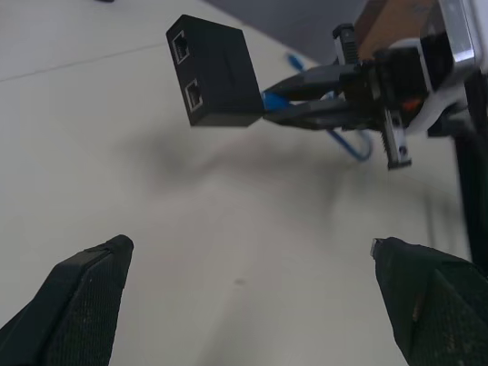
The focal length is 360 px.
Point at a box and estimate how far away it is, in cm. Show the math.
Location: (212, 70)
Endpoints: (200, 19), (229, 126)
Size in pixels = sqrt((229 - 200)^2 + (126 - 19)^2) = 111 px
Real size ≈ 6.0 cm
Distance = focal length * real size / size in pixels = 360 * 6.0 / 111 = 19.5 cm
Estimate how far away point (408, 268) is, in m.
0.082
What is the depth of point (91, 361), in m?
0.073
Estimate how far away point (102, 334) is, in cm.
7.9
